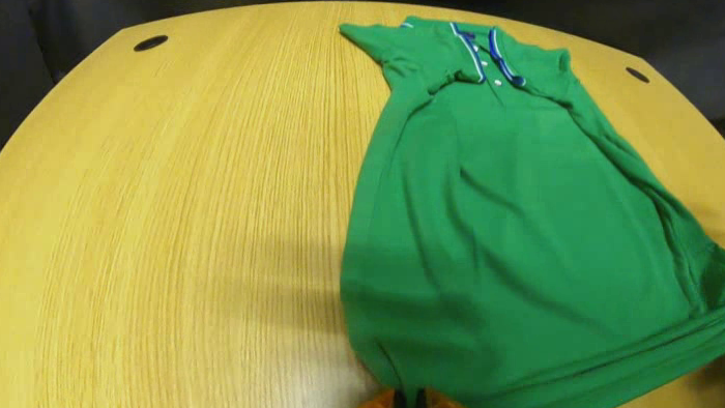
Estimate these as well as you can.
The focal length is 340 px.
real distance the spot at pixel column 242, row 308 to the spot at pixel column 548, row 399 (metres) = 0.168
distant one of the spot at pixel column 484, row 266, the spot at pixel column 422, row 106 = spot at pixel column 422, row 106
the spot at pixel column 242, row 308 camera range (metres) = 0.151
